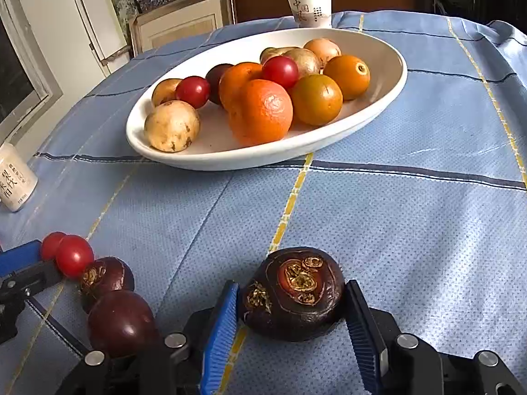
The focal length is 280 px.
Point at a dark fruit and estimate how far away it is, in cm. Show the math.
Location: (292, 299)
Opposite edges: (241, 292), (341, 295)
Size in pixels = sqrt((341 - 241)**2 + (295 - 292)**2) = 100 px
Real size ~ 4.1 cm
Distance = focal length * real size / size in pixels = 280 * 4.1 / 100 = 11.5 cm
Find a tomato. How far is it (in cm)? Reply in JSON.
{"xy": [73, 256], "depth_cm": 14.6}
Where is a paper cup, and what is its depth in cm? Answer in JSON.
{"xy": [310, 2], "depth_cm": 32.0}
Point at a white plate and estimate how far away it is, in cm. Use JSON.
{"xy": [378, 53], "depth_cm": 22.9}
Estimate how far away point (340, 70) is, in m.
0.188
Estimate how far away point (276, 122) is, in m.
0.165
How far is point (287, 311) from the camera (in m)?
0.106
